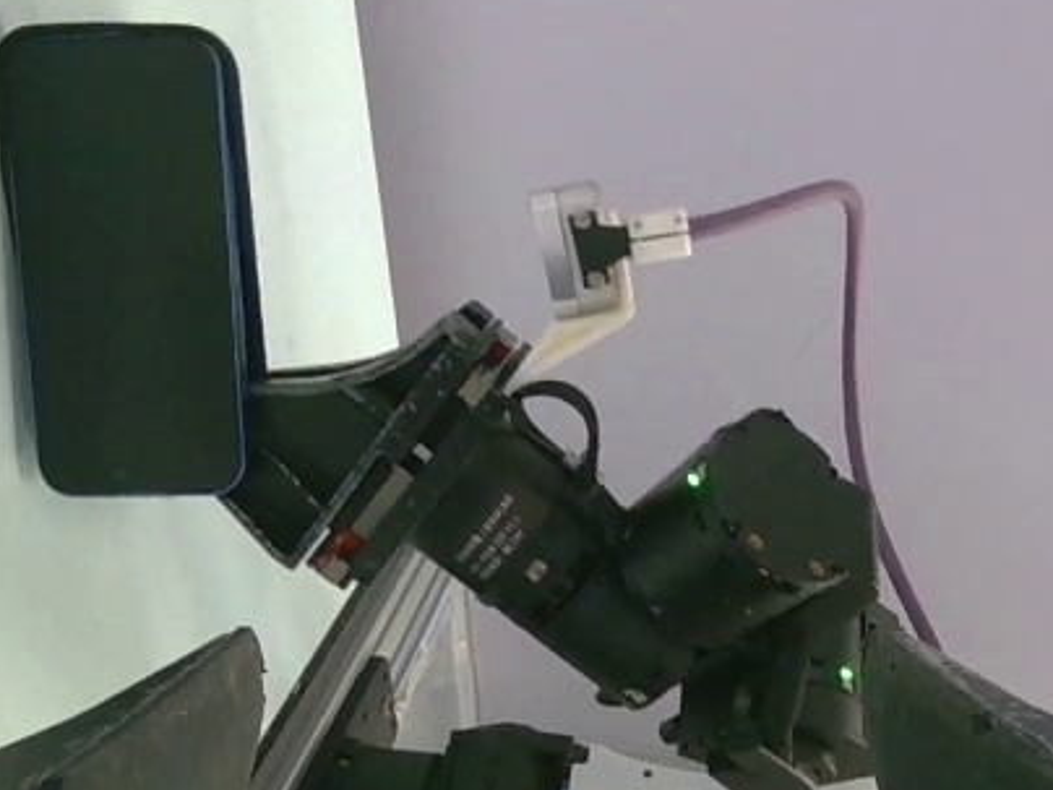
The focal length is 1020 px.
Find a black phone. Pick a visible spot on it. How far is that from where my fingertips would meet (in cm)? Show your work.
Where the fingertips would meet: pixel (559, 635), depth ≈ 14.9 cm
Black phone: pixel (121, 126), depth ≈ 32.3 cm
Forward = object depth - fingertip depth = 32.3 - 14.9 = 17.4 cm
Right of the fingertips ≈ -14.2 cm
Down from the fingertips ≈ -14.2 cm
Total distance = √(forward² + right² + down²) = √(17.4² + (-14.2)² + (-14.2)²) = 26.6 cm
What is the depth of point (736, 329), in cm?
75.9
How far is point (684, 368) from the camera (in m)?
0.781
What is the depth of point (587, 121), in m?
0.700
